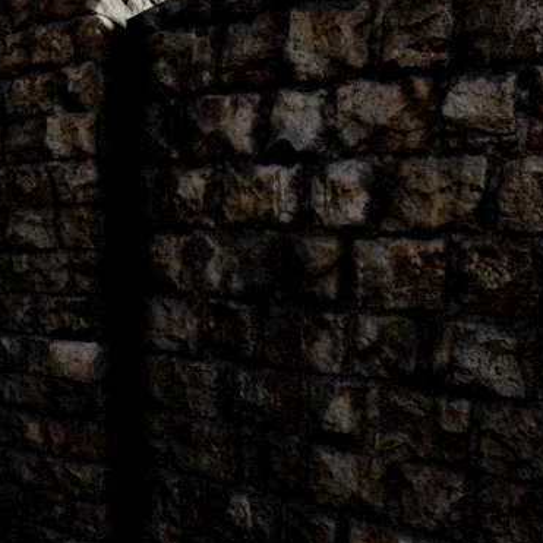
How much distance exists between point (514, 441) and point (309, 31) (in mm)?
2851

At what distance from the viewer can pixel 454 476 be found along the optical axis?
2688 millimetres

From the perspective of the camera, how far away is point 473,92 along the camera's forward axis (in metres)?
2.76

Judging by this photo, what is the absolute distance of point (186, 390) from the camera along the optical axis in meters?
3.59

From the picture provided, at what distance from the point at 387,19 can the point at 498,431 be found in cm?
255

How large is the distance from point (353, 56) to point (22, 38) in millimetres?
2574

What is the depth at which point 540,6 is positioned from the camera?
2.65 m

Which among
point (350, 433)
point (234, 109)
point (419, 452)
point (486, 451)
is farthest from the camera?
point (234, 109)

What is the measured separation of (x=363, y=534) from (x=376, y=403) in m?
0.93

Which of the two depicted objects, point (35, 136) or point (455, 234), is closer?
point (455, 234)

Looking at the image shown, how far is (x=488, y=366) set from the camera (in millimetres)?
2637

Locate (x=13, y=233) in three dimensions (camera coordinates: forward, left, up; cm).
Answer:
(400, 204, 26)

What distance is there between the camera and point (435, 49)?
2880 millimetres

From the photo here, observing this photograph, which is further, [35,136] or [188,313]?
[35,136]

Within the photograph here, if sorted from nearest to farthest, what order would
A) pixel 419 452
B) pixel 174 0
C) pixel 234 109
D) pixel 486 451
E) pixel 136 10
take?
pixel 486 451, pixel 419 452, pixel 234 109, pixel 174 0, pixel 136 10

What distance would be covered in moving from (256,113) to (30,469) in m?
3.42

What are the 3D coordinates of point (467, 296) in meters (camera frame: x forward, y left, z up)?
(2.71, -1.17, -0.16)

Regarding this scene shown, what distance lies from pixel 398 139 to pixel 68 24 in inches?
101

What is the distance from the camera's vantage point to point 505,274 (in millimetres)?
2622

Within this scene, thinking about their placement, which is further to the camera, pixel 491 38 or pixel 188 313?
pixel 188 313

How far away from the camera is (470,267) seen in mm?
2709

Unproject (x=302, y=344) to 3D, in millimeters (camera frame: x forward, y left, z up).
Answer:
(3169, -223, -520)

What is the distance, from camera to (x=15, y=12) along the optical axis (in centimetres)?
404
